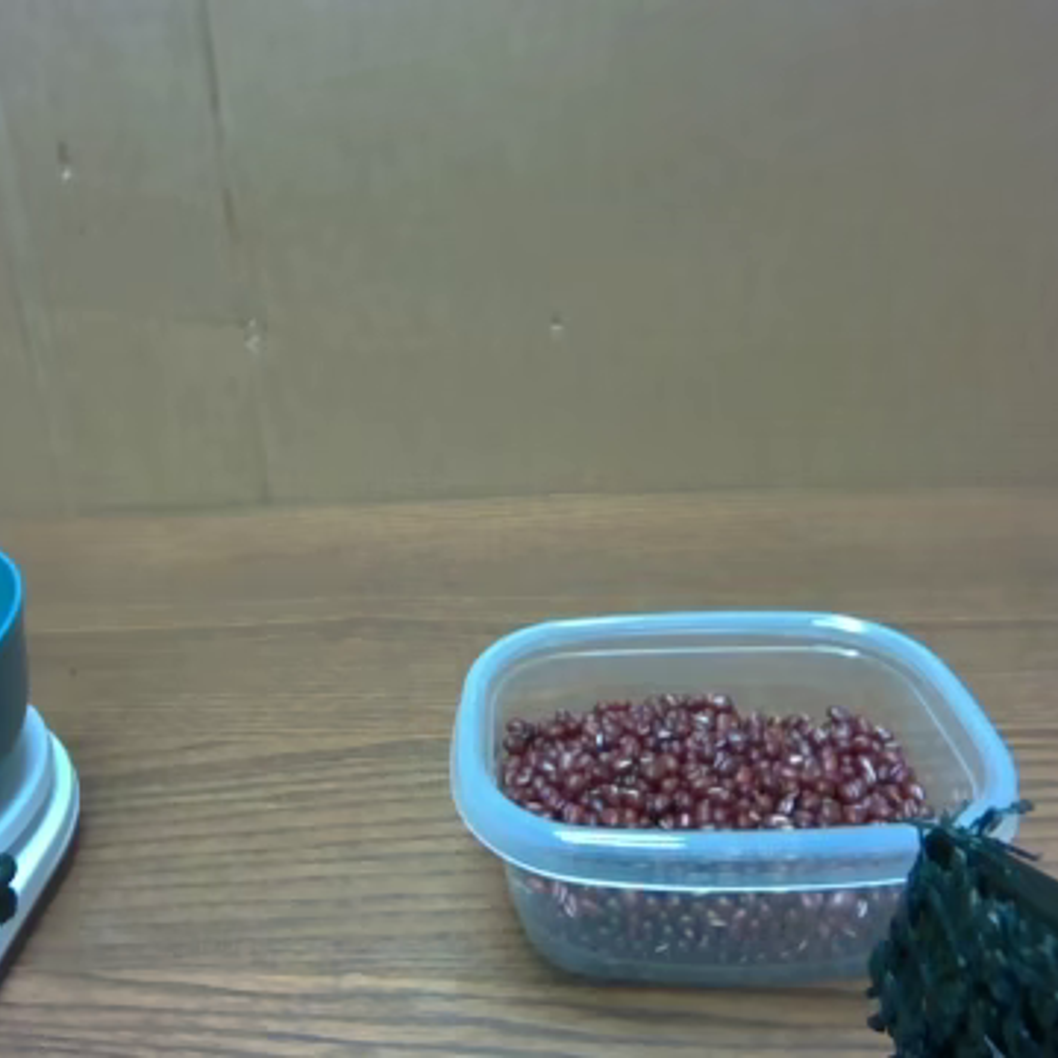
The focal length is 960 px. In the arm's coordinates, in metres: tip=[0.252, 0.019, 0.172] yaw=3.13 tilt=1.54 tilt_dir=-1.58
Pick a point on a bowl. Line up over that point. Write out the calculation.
Bowl: pixel (648, 906)
Going straight down, the gripper lands: below the image
Error right in the image ~ 0.045 m
Error up in the image ~ 0.118 m
Image right, in the arm's axes = (cos(yaw), sin(yaw)) = (cos(3.13), sin(3.13)) = (-1.000, 0.012)
Image up, in the arm's axes = (-sin(yaw), cos(yaw)) = (-0.012, -1.000)
Move = error right * image right + error up * image up = 0.045 * (-1.000, 0.012) + 0.118 * (-0.012, -1.000) = (-0.046, -0.117) m
New position = tip + move = (0.252, 0.019) + (-0.046, -0.117) = (0.206, -0.098) m
Distance to move = sqrt((-0.046)**2 + (-0.117)**2) = 0.126 m
Lined up before the move (within 0.02 m)? 0.126 >= 0.02, so no
